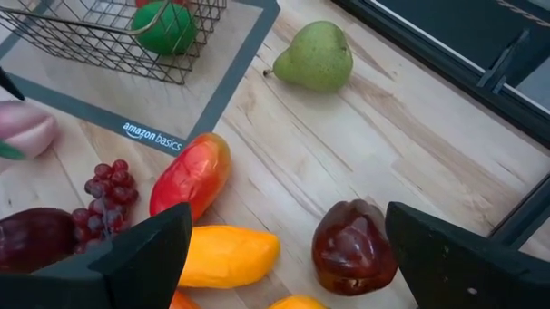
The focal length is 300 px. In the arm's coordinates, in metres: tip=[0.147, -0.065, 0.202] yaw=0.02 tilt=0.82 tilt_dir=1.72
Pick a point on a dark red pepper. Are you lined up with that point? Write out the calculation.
Dark red pepper: at (355, 263)
Spot straight below the gripper: (302, 273)
Error right in the picture ≈ 0.043 m
Error up in the picture ≈ 0.001 m
Picture right, in the arm's axes = (cos(yaw), sin(yaw)) = (cos(0.02), sin(0.02)) = (1.000, 0.020)
Picture up, in the arm's axes = (-sin(yaw), cos(yaw)) = (-0.020, 1.000)
Move = error right · picture right + error up · picture up = 0.043 · (1.000, 0.020) + 0.001 · (-0.020, 1.000) = (0.043, 0.002) m
Target = tip + move = (0.147, -0.065) + (0.043, 0.002) = (0.190, -0.063) m
Length of the move = √(0.043² + 0.002²) = 0.043 m
Lined up (within 0.02 m)? 0.043 ≥ 0.02, so no
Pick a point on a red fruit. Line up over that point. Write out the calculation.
Red fruit: at (119, 166)
Spot straight below the gripper: (302, 273)
Error right in the picture ≈ -0.204 m
Error up in the picture ≈ 0.116 m
Picture right, in the arm's axes = (cos(yaw), sin(yaw)) = (cos(0.02), sin(0.02)) = (1.000, 0.020)
Picture up, in the arm's axes = (-sin(yaw), cos(yaw)) = (-0.020, 1.000)
Move = error right · picture right + error up · picture up = -0.204 · (1.000, 0.020) + 0.116 · (-0.020, 1.000) = (-0.206, 0.112) m
Target = tip + move = (0.147, -0.065) + (-0.206, 0.112) = (-0.059, 0.047) m
Length of the move = √((-0.206)² + 0.112²) = 0.234 m
Lined up before moving (within 0.02 m)? 0.234 ≥ 0.02, so no
